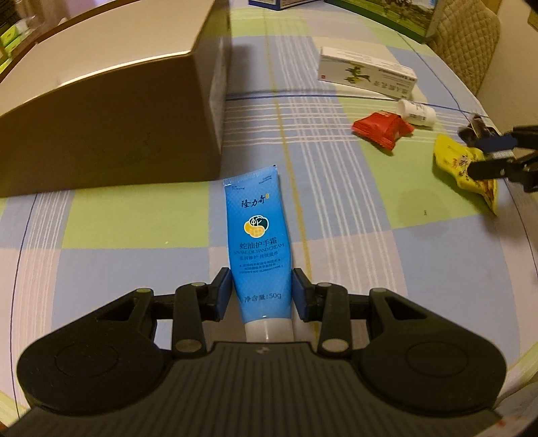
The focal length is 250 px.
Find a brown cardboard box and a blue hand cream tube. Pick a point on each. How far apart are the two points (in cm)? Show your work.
Brown cardboard box: pixel (118, 118), depth ≈ 13.3 cm
Blue hand cream tube: pixel (257, 242), depth ≈ 15.8 cm
Offset in the image plane ≈ 11.9 cm
Depth offset = 15.8 − 13.3 = 2.5 cm
Straight-line distance = √(offset in the image plane² + depth offset²) = √(11.9² + 2.5²) = 12.2 cm
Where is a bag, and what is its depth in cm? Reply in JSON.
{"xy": [461, 168], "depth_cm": 18.7}
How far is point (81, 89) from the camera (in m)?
0.106
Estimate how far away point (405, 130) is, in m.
0.230
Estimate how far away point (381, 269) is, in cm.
17.1
